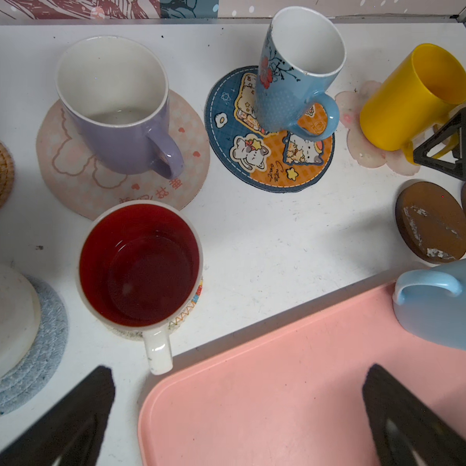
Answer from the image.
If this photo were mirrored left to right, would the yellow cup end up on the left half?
yes
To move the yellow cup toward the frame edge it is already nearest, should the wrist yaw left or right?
left
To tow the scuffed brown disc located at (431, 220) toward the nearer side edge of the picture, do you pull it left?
no
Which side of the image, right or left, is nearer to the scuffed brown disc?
right
